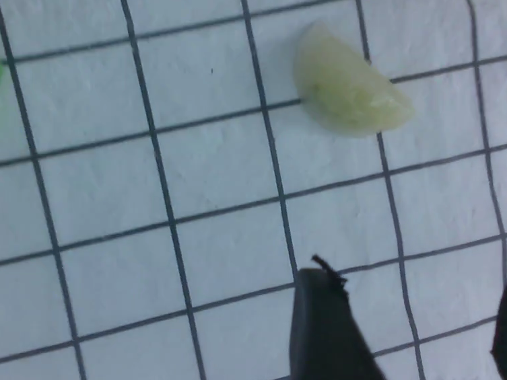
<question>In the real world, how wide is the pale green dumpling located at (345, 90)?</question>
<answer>Around 3.3 centimeters</answer>
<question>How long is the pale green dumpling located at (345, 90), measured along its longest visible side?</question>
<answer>Around 5.5 centimeters</answer>
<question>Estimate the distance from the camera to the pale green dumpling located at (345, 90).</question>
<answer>Around 26.4 centimeters</answer>
